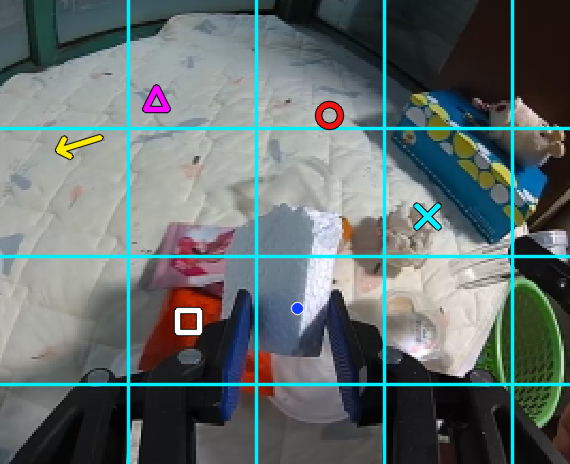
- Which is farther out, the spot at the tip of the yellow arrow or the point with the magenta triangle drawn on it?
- The point with the magenta triangle drawn on it sits farther back.
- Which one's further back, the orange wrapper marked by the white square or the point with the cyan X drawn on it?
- I'd go with the point with the cyan X drawn on it.
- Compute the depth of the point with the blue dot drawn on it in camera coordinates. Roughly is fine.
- That's 0.11 metres.
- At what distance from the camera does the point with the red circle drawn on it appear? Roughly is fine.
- The depth is 0.43 metres.
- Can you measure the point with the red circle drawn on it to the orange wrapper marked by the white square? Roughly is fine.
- Looks like 0.35 metres.
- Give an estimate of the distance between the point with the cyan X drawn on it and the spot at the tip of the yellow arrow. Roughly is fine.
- Just about 0.41 metres.
